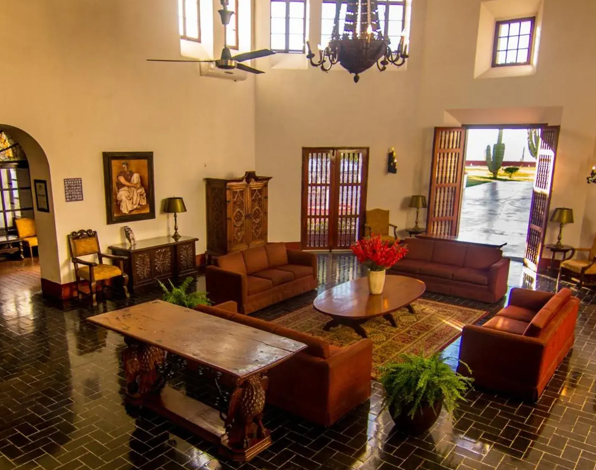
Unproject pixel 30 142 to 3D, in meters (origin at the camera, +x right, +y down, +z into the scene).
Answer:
(-4.31, -1.48, 8.88)

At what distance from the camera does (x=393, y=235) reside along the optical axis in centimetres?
1336

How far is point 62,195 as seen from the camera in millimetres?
9252

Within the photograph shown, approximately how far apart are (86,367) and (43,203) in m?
3.80

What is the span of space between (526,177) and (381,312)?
15151 millimetres

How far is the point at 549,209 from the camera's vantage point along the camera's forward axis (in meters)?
11.5

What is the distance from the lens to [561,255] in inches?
448

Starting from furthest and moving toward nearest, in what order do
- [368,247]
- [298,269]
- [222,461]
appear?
[298,269] → [368,247] → [222,461]

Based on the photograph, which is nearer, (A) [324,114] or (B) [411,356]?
(B) [411,356]

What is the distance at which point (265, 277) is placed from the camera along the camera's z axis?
935 centimetres

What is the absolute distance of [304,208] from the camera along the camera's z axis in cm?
1319

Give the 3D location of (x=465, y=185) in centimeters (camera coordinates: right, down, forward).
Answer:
(712, -211, 2147)

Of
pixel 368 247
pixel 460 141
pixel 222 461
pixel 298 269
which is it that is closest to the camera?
pixel 222 461

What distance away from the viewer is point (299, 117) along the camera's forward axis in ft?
42.1

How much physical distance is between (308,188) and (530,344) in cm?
832

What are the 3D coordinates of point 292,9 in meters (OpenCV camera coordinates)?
(-0.09, -5.29, 12.65)

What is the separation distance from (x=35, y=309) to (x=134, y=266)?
1742mm

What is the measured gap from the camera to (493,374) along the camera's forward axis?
5.90 metres

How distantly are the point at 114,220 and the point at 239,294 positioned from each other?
3233 millimetres

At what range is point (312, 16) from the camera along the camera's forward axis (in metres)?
12.5

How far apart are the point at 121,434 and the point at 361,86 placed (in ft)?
33.2

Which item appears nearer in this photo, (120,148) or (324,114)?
(120,148)
